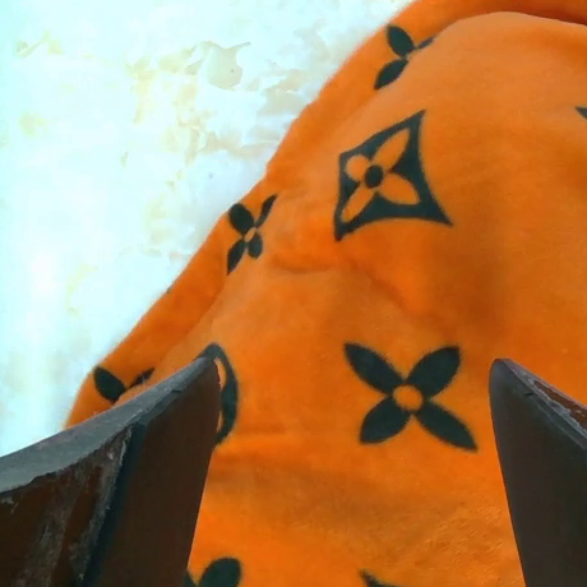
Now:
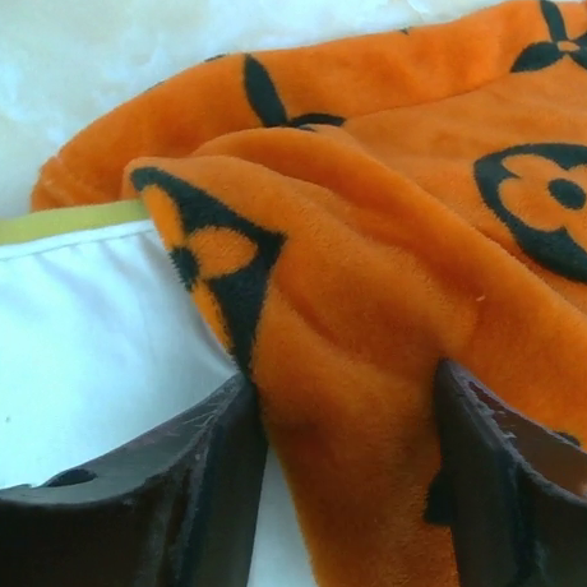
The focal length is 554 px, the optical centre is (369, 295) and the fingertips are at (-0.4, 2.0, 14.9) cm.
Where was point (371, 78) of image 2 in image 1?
[159, 334]
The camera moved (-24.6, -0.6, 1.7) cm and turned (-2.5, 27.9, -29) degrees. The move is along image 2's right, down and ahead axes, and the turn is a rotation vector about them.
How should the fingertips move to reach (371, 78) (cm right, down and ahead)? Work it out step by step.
Match in image 1: (159, 334)
Lens distortion: small
Corrected for the turn = (159, 334) rotated by (2.5, -27.9, 29) degrees = (-227, 84)
Shift in x = -227 − 371 = -598 px
Pixels from centre = -227 − 369 = -596 px
Depth = (focal length × move right − pixels from centre × move ahead) ÷ shift = (554 × (-24.6) − (-596) × 1.7) ÷ (-598) = (-13628.4 − (-1013.2)) ÷ (-598) = -12615.2 ÷ (-598) = 21.1 cm
Right of the camera = (x − centre x) × depth ÷ focal length = (371 − 369) × 21.1 ÷ 554 = 0.1 cm
Down from the camera = (y − centre y) × depth ÷ focal length = (78 − 295) × 21.1 ÷ 554 = -8.3 cm
From the fingertips = (right, down, depth) − fingertips = (0.1, -8.3, 21.1) − (-0.4, 2.0, 14.9) = (0.5, -10.3, 6.2) cm
Between the fingers? no
